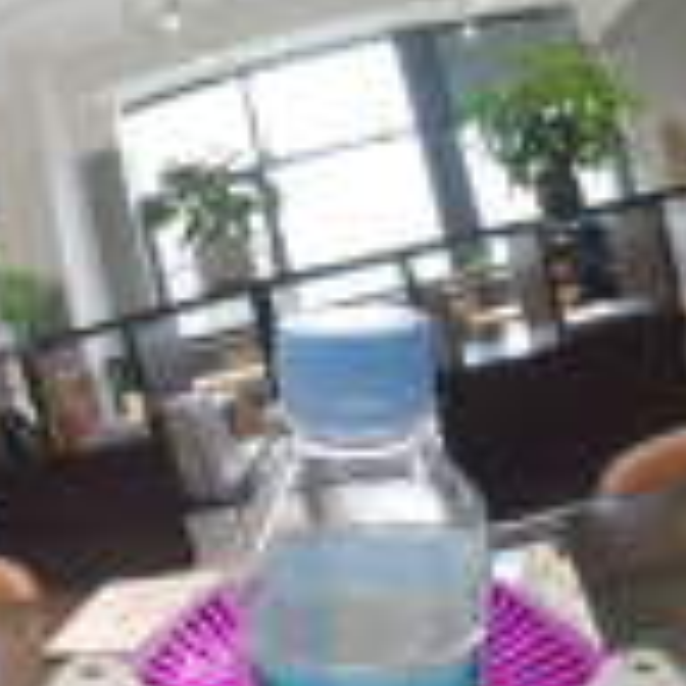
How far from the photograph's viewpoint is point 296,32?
17.517ft

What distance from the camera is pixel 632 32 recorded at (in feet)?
15.29

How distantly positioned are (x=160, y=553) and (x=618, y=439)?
1.33 metres

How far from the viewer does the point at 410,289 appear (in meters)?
1.60

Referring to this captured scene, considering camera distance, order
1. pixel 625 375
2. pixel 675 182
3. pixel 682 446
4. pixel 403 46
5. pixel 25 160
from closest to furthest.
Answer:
1. pixel 682 446
2. pixel 625 375
3. pixel 675 182
4. pixel 25 160
5. pixel 403 46

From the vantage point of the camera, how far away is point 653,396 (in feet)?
5.16

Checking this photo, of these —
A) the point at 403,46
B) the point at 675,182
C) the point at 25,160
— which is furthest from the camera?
the point at 403,46

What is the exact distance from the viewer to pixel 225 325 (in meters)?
6.12

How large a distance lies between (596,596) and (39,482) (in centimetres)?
163.5

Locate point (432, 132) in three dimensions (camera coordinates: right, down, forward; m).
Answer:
(0.883, -2.086, 5.918)

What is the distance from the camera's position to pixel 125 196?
5.99m

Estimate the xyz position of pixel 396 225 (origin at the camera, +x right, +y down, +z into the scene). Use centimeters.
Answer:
(52.6, -115.8, 606.8)

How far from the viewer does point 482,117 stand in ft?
5.69

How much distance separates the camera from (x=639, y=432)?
5.192 feet

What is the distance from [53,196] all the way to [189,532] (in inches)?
186.50

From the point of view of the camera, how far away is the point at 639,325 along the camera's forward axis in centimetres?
155.9

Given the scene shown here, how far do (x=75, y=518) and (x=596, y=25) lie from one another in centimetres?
614.2

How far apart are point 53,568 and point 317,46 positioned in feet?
18.19

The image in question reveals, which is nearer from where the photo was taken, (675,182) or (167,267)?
(675,182)

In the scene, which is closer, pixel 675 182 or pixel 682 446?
pixel 682 446

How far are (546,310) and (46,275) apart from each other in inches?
200.42

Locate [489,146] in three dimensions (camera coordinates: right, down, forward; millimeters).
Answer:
(435, -582, 1759)
